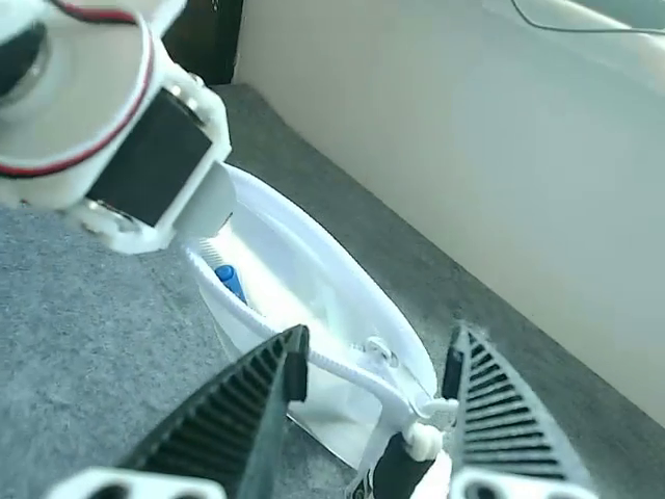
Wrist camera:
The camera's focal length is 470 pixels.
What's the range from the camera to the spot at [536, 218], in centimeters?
Approx. 45.2 cm

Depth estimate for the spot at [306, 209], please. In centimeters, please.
Approx. 52.8 cm

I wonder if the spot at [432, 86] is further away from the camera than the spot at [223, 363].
Yes

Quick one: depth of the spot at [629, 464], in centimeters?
Approx. 38.4 cm

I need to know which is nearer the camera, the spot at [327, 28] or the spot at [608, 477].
The spot at [608, 477]

